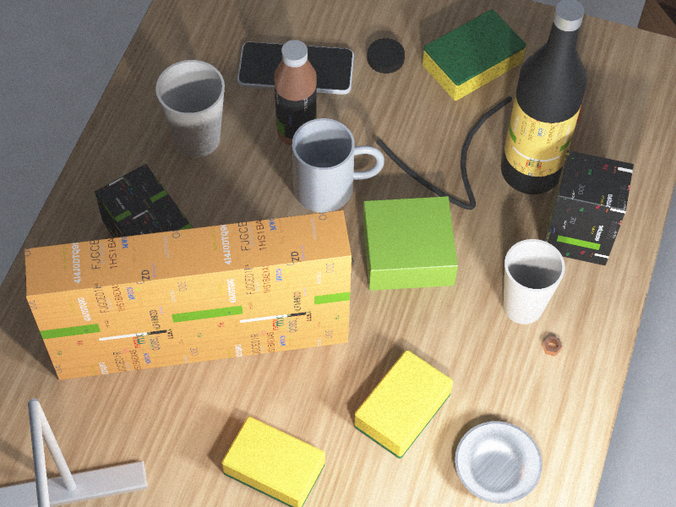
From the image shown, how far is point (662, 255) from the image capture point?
234.7cm

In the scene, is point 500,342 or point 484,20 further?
point 484,20

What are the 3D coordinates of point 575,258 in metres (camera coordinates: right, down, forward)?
(0.284, 0.007, 1.612)

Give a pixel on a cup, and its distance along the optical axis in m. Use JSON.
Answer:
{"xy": [190, 96], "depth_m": 1.669}

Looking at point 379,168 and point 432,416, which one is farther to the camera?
point 379,168

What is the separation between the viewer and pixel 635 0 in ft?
8.647

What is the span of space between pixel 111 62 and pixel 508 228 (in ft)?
3.800

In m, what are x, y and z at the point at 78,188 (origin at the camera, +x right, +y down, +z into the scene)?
(-0.319, -0.079, 1.655)

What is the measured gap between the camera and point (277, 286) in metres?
1.413

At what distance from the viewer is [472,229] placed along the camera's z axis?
163.3 cm

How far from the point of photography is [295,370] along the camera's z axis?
153.6 centimetres

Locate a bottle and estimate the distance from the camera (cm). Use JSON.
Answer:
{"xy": [546, 106], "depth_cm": 150.5}

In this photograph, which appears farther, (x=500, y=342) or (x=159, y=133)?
(x=159, y=133)

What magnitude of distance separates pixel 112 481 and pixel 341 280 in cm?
33.1

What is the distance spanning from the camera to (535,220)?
1640 mm

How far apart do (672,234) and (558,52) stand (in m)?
0.994

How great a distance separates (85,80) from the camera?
2.522 m

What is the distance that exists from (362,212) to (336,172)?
89 mm

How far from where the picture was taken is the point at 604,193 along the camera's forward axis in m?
1.511
